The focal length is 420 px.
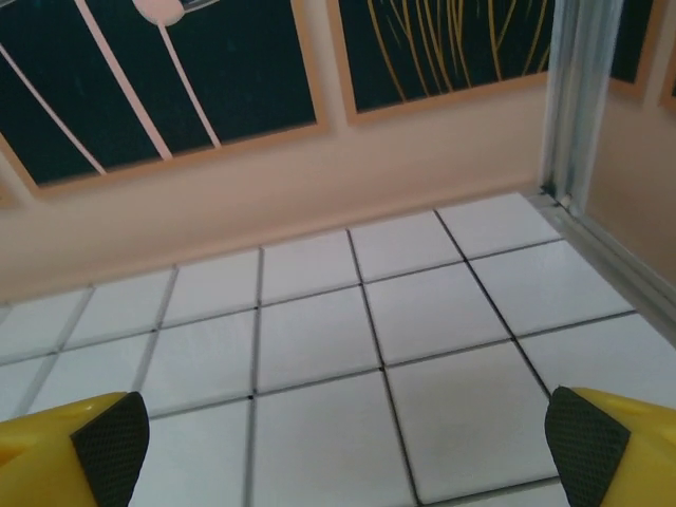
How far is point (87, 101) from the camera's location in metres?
0.403

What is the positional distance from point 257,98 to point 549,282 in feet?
1.067

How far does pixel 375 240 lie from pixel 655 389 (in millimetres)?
266

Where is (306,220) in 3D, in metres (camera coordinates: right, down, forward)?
(-0.037, -0.045, 0.501)

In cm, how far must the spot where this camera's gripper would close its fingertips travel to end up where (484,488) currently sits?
19.0

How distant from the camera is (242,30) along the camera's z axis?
38.5cm

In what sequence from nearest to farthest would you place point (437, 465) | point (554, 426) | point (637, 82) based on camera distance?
1. point (554, 426)
2. point (437, 465)
3. point (637, 82)

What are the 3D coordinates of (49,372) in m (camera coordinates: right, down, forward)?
(-0.264, 0.105, 0.378)

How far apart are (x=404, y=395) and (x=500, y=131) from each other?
0.328 metres

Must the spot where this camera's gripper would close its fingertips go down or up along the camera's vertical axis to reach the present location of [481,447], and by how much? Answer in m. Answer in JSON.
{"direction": "down", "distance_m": 0.081}

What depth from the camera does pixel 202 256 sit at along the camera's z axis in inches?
19.67

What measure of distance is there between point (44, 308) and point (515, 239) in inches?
19.98

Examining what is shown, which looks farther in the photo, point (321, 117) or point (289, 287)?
point (321, 117)

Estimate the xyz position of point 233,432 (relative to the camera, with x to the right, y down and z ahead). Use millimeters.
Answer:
(-73, 123, 294)

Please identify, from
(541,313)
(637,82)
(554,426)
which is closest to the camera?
(554,426)

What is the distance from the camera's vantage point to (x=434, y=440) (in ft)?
0.862

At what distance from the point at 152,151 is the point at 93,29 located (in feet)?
0.384

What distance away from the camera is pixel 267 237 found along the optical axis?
0.502m

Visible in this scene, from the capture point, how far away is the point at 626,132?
0.400 m

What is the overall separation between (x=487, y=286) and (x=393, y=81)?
228 millimetres

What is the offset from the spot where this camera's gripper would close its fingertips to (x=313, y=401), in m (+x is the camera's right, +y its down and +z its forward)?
(-0.020, 0.070, 0.209)

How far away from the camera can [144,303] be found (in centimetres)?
43.4

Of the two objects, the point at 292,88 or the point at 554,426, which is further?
the point at 292,88

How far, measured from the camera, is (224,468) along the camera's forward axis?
27.4cm

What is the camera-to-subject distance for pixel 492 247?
15.80 inches

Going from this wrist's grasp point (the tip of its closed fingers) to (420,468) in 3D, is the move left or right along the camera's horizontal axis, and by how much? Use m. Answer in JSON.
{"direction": "right", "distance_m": 0.048}
